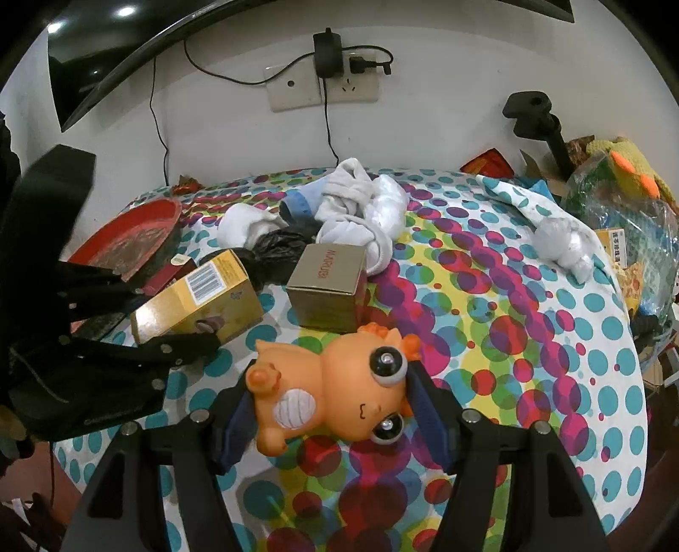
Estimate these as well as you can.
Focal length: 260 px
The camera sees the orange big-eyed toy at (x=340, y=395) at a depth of 10 centimetres.
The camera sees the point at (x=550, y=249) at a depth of 19 centimetres.
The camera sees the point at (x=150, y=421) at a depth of 14 centimetres.
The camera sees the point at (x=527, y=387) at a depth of 13 centimetres.
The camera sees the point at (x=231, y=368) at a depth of 17 centimetres.
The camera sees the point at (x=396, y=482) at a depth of 11 centimetres.
